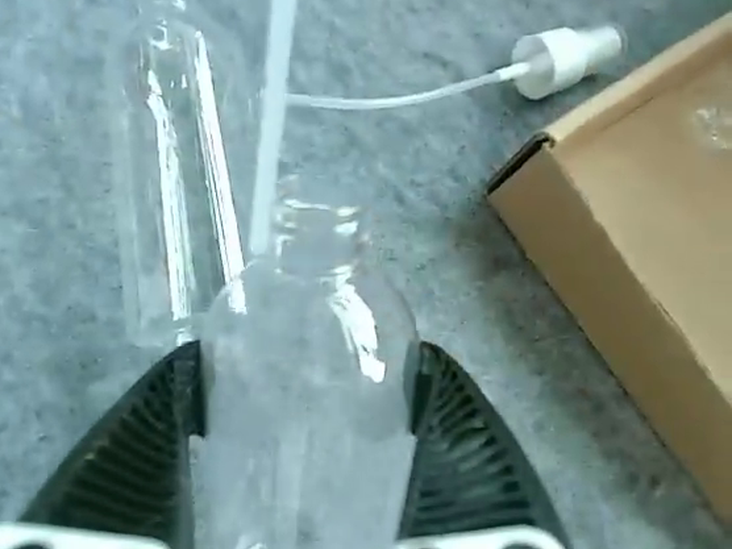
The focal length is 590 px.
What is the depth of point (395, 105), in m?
0.21
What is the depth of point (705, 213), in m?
0.23
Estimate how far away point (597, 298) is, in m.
0.18
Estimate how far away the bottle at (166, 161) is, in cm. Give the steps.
True size ≈ 3.4 cm
Edges: (115, 166), (225, 157)
Size in pixels = sqrt((225 - 115)^2 + (166 - 157)^2) = 110 px
Depth = focal length * true size / size in pixels = 590 * 3.4 / 110 = 18.2 cm
